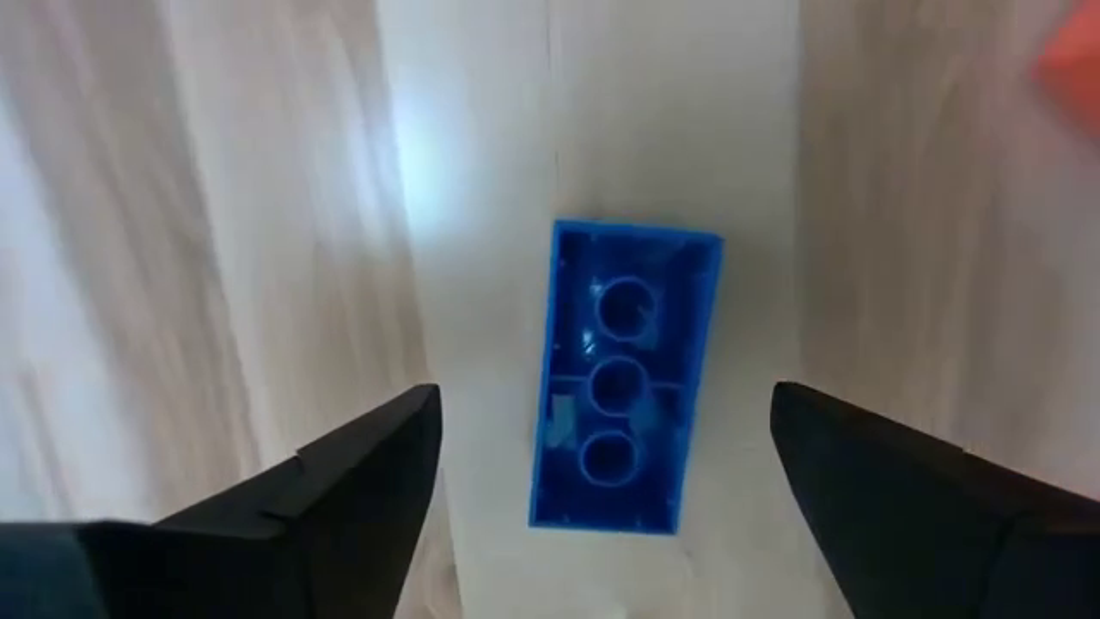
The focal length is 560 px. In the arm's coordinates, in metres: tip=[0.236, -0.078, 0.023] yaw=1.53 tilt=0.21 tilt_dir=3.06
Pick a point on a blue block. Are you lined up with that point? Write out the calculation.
Blue block: at (621, 398)
Spot straight below the gripper: (605, 408)
Offset right in the picture ≈ 0.003 m
Offset up in the picture ≈ 0.002 m
Picture right, in the arm's axes = (cos(yaw), sin(yaw)) = (cos(1.53), sin(1.53)) = (0.041, 0.999)
Picture up, in the arm's axes = (-sin(yaw), cos(yaw)) = (-0.999, 0.041)
Move = offset right * picture right + offset up * picture up = 0.003 * (0.041, 0.999) + 0.002 * (-0.999, 0.041) = (-0.002, 0.003) m
New position = tip + move = (0.236, -0.078) + (-0.002, 0.003) = (0.234, -0.075) m
Distance to move = sqrt((-0.002)^2 + 0.003^2) = 0.004 m
Lined up (within 0.02 m)? 0.004 < 0.02, so yes
